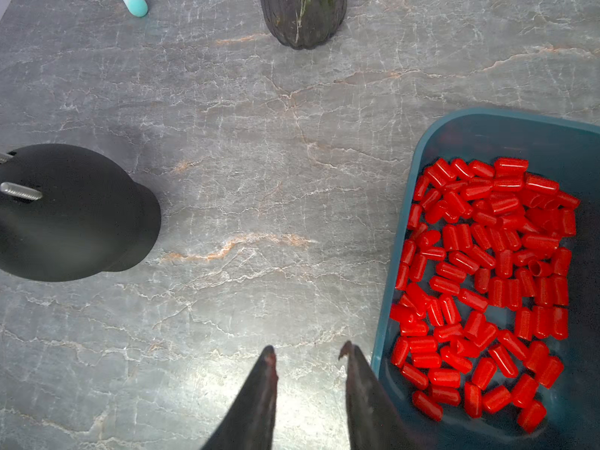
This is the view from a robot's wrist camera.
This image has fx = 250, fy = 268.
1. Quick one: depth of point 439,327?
The depth is 216 millimeters.
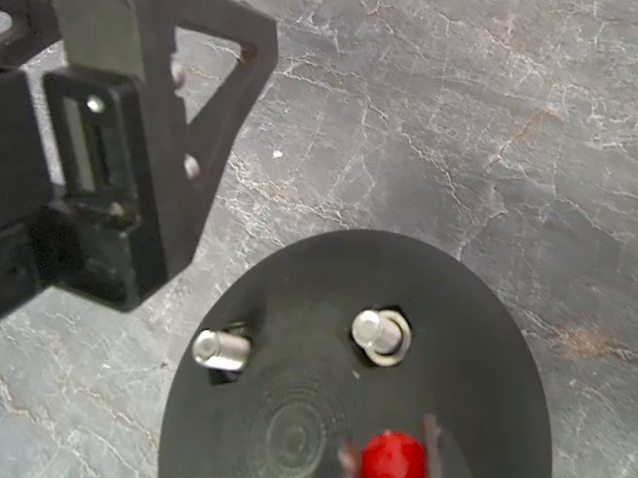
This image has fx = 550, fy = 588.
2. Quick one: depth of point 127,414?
The depth is 278 millimeters.
